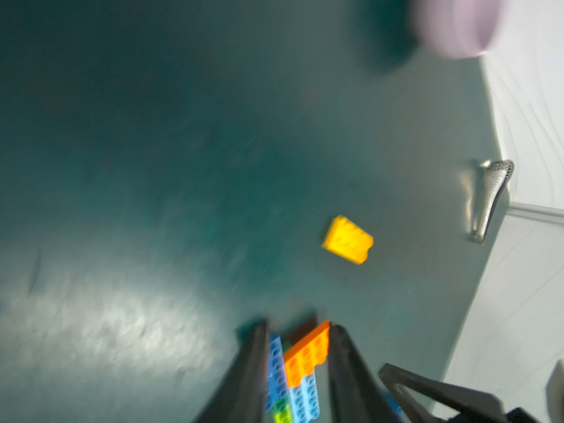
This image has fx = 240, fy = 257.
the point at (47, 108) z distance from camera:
12.5 cm
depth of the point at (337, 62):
21.0 cm
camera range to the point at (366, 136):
24.9 cm
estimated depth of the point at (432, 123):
32.0 cm
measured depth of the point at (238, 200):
18.6 cm
